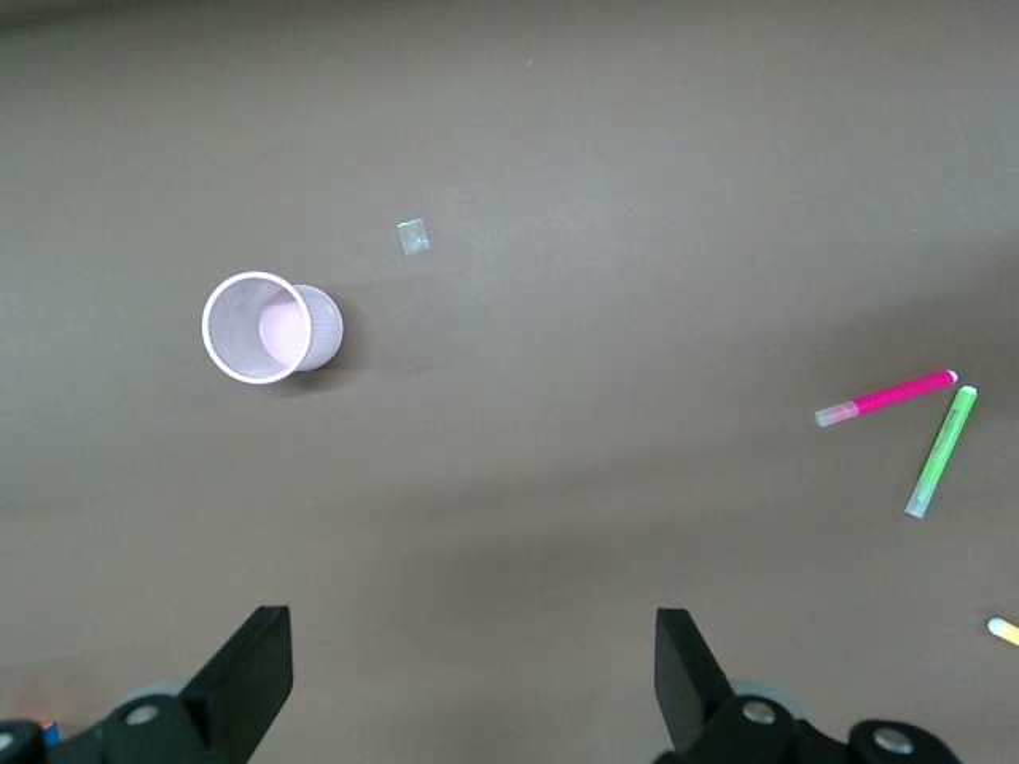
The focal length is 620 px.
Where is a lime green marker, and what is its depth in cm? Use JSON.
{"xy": [964, 398], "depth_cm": 57.1}
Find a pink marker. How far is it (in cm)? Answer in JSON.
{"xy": [889, 397], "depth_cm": 57.9}
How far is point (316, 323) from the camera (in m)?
0.512
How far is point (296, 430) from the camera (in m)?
0.601
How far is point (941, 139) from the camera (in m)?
0.557
